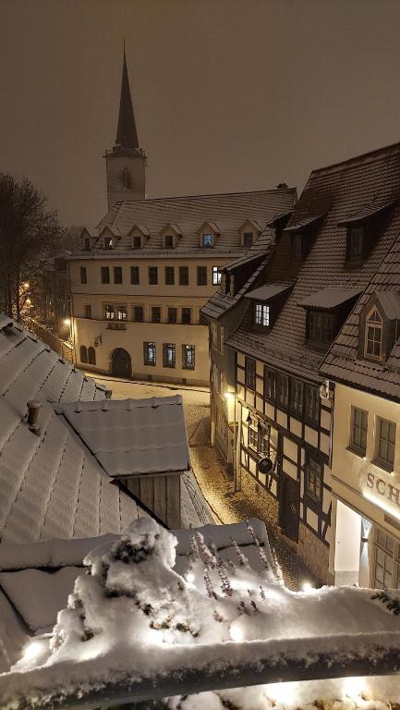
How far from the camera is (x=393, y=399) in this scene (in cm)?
1007

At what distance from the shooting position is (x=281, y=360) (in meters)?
15.2

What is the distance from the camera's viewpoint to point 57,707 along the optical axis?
200 centimetres

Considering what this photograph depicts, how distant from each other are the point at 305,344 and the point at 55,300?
42.9 m

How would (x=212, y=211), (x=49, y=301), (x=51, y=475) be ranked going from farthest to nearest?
(x=49, y=301)
(x=212, y=211)
(x=51, y=475)

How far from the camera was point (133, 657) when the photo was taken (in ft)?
7.26

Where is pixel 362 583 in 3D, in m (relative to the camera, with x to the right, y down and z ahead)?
(4.21, 5.92, 12.66)

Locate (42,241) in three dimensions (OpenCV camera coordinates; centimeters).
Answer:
(-1130, -809, 3497)

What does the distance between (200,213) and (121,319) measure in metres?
9.88

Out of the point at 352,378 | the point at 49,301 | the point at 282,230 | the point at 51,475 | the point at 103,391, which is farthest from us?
the point at 49,301

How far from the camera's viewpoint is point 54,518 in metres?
6.20

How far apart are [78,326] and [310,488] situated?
28704 millimetres

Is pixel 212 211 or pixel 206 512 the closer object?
pixel 206 512

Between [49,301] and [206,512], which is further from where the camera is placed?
[49,301]

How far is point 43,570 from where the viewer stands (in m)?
4.42

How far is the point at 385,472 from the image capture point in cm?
1083

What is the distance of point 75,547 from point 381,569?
9.67m

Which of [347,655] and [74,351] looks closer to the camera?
[347,655]

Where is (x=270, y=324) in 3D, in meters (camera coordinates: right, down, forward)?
(2.50, -1.07, 17.41)

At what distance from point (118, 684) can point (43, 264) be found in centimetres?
4066

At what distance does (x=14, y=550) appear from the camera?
457cm

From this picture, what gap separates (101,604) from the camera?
2744 mm

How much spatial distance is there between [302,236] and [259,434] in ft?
23.6
